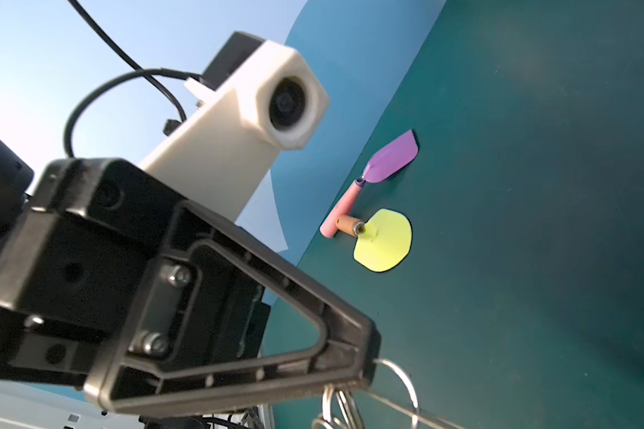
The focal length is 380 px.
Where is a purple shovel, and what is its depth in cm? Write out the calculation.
Location: (398, 151)
Edges: (320, 226), (414, 137)
Size in pixels = sqrt((414 - 320)^2 + (226 - 137)^2) = 129 px
True size ≈ 19.4 cm
Depth = focal length * true size / size in pixels = 380 * 19.4 / 129 = 57.1 cm
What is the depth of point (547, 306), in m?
0.25
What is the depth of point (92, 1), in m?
0.57
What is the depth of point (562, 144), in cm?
30.2
